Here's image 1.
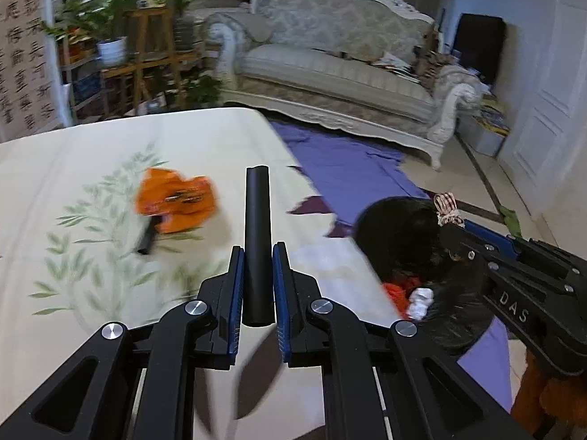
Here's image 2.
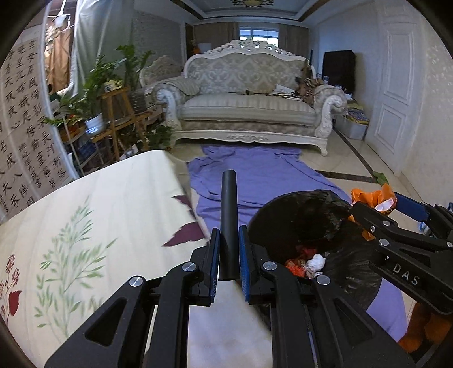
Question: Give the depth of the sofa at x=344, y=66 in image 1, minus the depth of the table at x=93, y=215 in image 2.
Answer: 50.3 inches.

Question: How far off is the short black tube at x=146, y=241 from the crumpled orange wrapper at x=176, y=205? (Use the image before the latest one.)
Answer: 1.6 inches.

